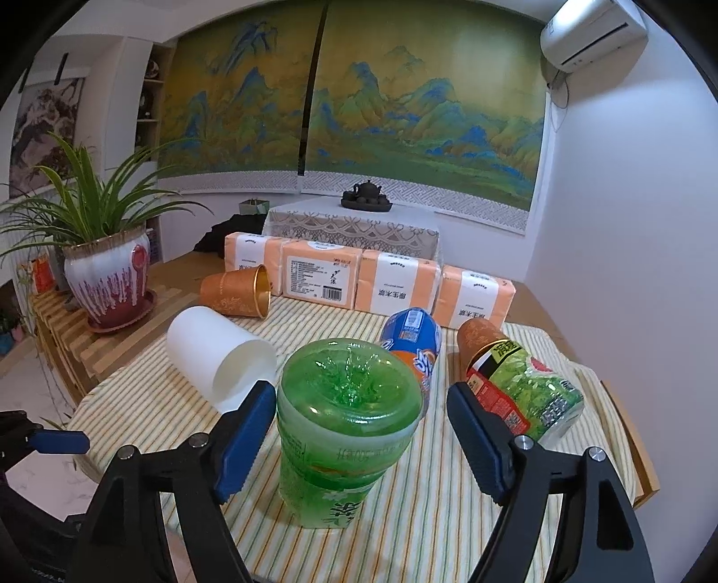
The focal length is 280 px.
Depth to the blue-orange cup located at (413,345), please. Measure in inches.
9.6 inches
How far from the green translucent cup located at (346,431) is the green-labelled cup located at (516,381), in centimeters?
17.2 centimeters
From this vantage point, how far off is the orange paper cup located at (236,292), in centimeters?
32.5 centimeters
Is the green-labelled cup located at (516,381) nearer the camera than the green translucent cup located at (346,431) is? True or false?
False
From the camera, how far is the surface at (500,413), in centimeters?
19.3 centimeters
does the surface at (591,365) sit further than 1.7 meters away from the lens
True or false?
False
